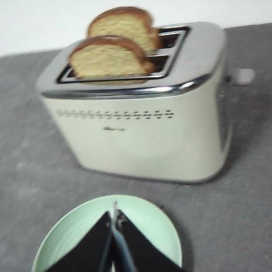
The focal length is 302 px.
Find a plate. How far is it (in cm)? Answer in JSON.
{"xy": [152, 225], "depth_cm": 41.6}
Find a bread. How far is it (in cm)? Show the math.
Pixel: (109, 60)
Edges: (69, 58), (145, 53)
Size in the image = √((145 − 69)² + (58 − 53)²) = 76 px
Actual size ≈ 9.9 cm
Distance from the camera = focal length × actual size ÷ size in the image = 302 × 9.9 ÷ 76 = 39.3 cm
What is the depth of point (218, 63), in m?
0.339
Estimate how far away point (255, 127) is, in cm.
49.2
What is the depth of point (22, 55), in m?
1.022
